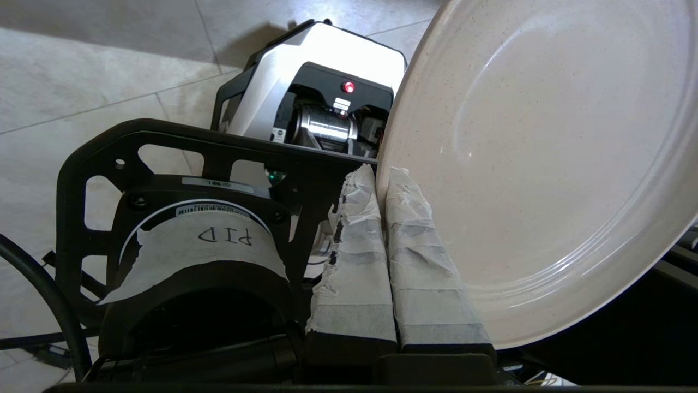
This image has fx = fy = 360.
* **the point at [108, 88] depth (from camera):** 90.8 centimetres
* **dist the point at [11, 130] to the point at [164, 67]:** 40.2 centimetres
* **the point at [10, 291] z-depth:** 106.3 centimetres
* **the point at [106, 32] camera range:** 85.8 centimetres
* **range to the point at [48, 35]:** 81.8 centimetres
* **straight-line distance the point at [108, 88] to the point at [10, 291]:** 71.8 centimetres
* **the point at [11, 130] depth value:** 87.7 centimetres
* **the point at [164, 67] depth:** 94.0 centimetres
